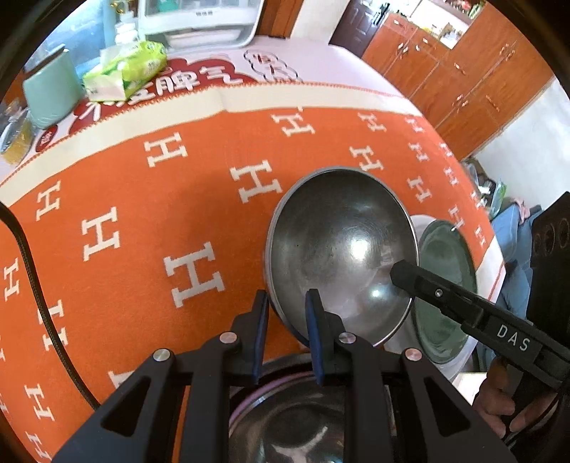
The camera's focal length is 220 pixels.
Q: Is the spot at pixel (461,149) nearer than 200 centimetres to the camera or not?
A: yep
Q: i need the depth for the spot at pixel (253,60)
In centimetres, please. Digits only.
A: 32.9
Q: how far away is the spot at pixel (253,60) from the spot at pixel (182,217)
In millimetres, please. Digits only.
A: 378
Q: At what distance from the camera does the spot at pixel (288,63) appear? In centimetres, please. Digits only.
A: 35.3
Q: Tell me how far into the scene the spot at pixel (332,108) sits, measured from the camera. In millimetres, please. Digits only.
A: 314
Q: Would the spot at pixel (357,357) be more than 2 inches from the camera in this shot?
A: yep
